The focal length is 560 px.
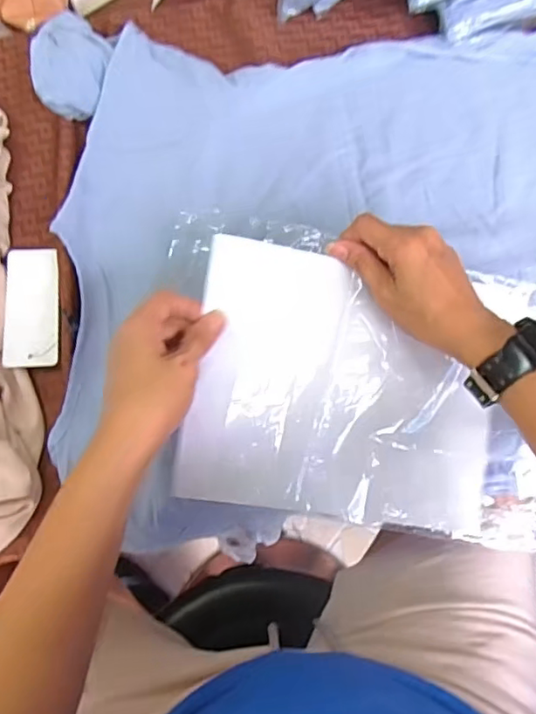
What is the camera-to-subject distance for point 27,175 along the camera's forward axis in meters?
0.563

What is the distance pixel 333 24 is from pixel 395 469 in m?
0.487

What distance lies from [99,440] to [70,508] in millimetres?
43

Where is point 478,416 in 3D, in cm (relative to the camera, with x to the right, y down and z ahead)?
(17.5, 4.9, 47.7)

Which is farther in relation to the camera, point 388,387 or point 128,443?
point 388,387

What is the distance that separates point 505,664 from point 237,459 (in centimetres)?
29.1

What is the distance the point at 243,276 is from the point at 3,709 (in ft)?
1.009

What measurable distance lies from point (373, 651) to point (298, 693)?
11.7cm

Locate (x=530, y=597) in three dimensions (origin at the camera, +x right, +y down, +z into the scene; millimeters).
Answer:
(239, 219, 530)

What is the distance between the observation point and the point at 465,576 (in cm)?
52.4

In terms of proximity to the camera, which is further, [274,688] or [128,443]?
[274,688]

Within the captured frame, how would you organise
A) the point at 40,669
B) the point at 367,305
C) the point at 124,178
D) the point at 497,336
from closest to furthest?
1. the point at 40,669
2. the point at 497,336
3. the point at 367,305
4. the point at 124,178

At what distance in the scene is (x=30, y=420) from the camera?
0.477 m

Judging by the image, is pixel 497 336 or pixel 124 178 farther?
pixel 124 178

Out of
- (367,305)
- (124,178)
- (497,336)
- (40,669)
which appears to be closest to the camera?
(40,669)

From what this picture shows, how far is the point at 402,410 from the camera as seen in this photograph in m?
0.470

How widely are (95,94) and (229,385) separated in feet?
1.111

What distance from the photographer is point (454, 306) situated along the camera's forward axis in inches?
16.31

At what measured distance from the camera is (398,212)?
1.767 ft

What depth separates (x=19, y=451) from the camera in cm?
46.4

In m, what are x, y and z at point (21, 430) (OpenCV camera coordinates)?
(-0.207, 0.062, 0.471)

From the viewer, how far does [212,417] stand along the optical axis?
43.5cm

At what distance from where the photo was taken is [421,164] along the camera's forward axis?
1.832 ft
